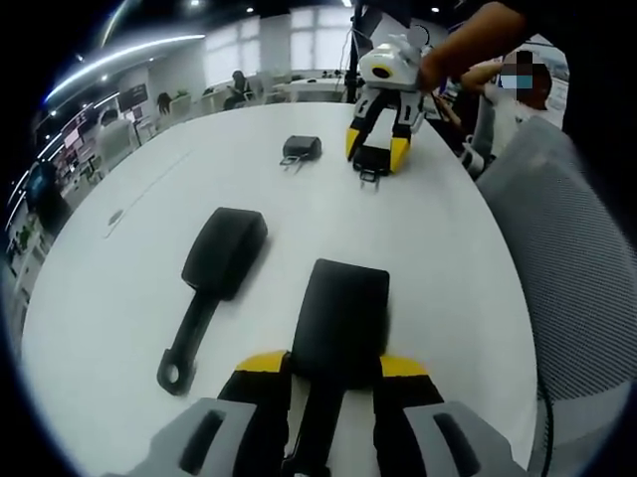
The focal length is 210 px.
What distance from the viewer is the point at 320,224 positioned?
198mm

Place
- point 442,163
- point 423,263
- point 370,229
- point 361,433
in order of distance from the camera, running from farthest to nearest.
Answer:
point 442,163
point 370,229
point 423,263
point 361,433

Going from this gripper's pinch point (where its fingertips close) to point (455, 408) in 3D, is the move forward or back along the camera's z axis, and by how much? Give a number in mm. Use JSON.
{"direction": "back", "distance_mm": 66}

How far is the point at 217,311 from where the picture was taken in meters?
0.139

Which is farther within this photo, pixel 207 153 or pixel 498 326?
pixel 207 153

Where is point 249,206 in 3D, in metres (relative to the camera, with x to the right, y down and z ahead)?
(-0.086, -0.055, 0.217)

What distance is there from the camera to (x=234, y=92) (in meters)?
2.345

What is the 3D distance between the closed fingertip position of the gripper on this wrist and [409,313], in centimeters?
6.4

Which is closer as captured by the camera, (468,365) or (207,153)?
(468,365)

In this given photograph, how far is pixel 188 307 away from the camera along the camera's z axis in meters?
0.138

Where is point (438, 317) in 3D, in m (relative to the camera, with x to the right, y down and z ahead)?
(0.083, 0.046, 0.138)

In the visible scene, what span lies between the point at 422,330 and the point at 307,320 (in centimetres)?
8.2

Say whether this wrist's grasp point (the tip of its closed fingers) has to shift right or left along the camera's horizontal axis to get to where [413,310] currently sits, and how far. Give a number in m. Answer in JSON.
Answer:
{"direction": "right", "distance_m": 0.059}

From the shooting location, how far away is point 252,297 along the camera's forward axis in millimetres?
148

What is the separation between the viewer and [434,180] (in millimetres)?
266

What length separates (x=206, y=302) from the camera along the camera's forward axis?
0.447ft

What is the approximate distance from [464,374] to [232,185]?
316 millimetres

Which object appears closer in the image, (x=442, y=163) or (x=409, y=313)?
(x=409, y=313)

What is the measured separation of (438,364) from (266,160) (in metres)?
0.329

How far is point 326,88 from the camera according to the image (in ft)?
4.965

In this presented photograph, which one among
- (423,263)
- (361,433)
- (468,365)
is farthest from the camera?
(423,263)

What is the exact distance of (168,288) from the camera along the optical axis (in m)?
0.148

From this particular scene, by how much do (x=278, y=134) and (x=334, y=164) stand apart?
0.632ft

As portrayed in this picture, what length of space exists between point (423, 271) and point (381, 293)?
66 mm

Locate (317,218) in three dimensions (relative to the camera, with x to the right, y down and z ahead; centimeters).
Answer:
(-1.0, -3.7, 20.4)

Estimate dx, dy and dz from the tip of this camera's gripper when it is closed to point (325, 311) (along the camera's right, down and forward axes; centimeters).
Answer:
(-0.4, -2.8, 0.0)

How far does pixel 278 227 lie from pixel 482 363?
211 millimetres
